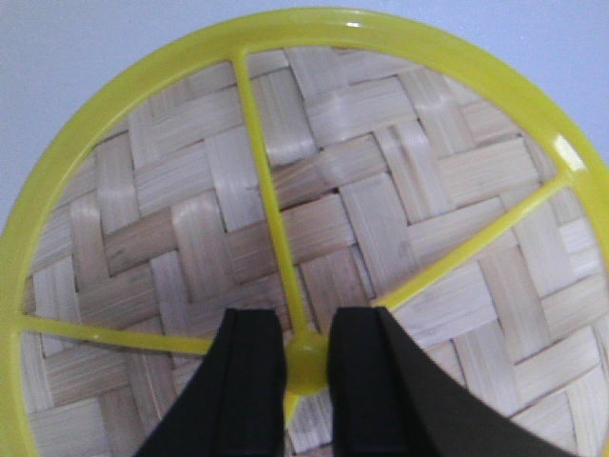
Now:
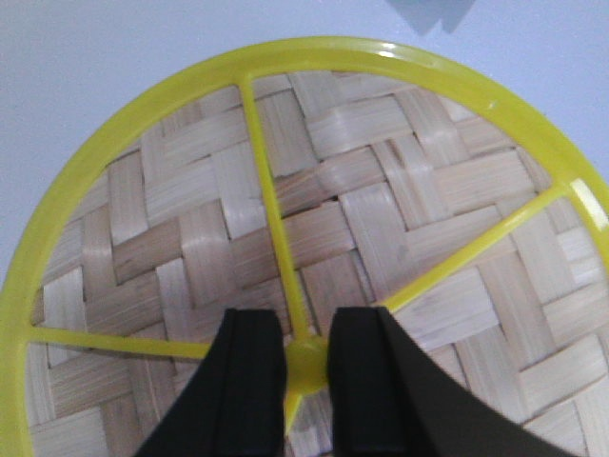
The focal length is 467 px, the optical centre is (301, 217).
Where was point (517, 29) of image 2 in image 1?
out of view
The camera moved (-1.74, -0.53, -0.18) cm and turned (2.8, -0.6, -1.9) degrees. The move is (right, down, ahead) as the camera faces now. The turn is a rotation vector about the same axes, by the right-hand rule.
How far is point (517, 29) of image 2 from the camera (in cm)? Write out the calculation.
Same point in image 1: out of view, so can't triangulate
Estimated depth ≈ 34.9 cm
